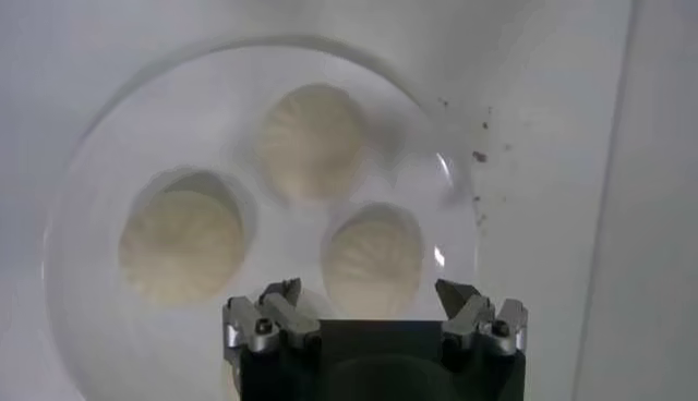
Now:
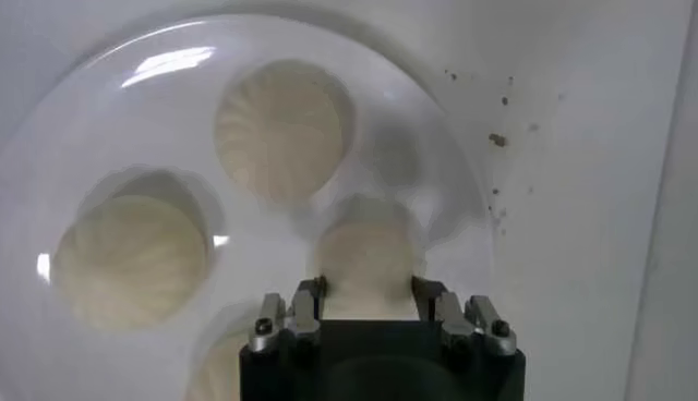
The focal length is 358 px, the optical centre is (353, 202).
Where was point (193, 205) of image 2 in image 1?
[231, 202]
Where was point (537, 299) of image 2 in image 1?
[509, 288]
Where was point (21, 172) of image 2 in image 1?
[87, 168]
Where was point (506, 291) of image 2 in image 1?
[485, 281]
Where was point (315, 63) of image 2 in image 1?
[339, 88]
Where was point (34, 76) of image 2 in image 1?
[100, 87]
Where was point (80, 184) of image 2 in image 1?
[136, 180]
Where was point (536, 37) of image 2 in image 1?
[509, 76]
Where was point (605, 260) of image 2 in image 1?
[562, 257]
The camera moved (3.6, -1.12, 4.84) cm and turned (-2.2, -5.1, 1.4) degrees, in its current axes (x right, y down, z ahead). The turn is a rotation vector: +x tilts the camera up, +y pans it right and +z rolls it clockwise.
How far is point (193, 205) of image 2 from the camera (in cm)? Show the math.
Match in image 1: (231, 202)
Lens distortion: small
Without the rotation = (231, 202) rotated by (2.2, 5.1, -1.4) degrees = (265, 191)
Shift in x = 265 - 193 = 72 px
Pixels from centre = 265 - 353 = -88 px
Depth = (focal length * move right - pixels from centre * move ahead) / shift = (358 * 3.6 - (-88) * 4.84) / 72 = (1288.8 - (-425.92)) / 72 = 1714.72 / 72 = 23.8 cm
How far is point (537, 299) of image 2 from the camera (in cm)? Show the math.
Match in image 1: (509, 288)
Lens distortion: small
Without the rotation = (509, 288) rotated by (2.2, 5.1, -1.4) degrees = (549, 273)
Shift in y = 273 - 299 = -26 px
Pixels from centre = 273 - 202 = 71 px
Depth = (focal length * move down - pixels from centre * move ahead) / shift = (358 * (-1.12) - 71 * 4.84) / (-26) = (-400.96 - 343.64) / (-26) = -744.6 / (-26) = 28.6 cm
